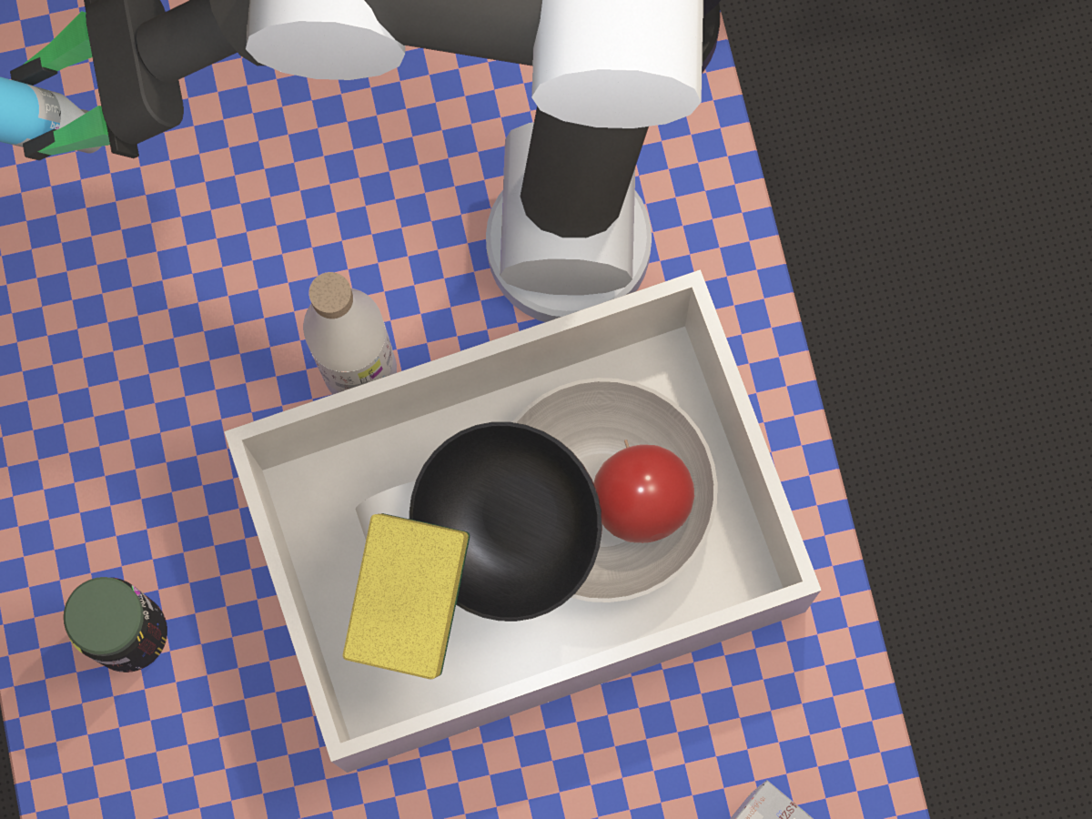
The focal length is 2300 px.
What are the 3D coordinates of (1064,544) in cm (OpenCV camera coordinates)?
(55.9, 14.6, 248.2)

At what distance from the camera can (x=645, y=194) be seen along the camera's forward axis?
1.891 m

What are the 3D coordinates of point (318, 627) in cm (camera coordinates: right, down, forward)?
(-17.9, 17.2, 181.2)

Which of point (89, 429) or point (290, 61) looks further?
point (89, 429)

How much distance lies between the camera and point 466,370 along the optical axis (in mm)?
1758

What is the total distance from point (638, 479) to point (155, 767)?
0.439m

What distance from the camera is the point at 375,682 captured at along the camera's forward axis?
180.2cm

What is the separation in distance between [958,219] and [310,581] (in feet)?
3.426

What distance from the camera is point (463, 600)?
5.647 ft

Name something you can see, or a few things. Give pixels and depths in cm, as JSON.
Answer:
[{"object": "bowl", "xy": [512, 517], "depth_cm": 173.8}, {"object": "jar", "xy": [115, 624], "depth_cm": 170.9}]

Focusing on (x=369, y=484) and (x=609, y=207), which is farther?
(x=369, y=484)

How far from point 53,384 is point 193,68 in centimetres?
41.9

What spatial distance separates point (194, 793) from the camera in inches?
70.39

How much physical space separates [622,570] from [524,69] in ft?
1.413

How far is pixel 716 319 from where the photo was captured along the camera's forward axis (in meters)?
1.742

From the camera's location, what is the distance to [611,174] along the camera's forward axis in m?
1.585

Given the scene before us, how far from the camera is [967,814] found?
2.420m

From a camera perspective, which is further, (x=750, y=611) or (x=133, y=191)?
(x=133, y=191)
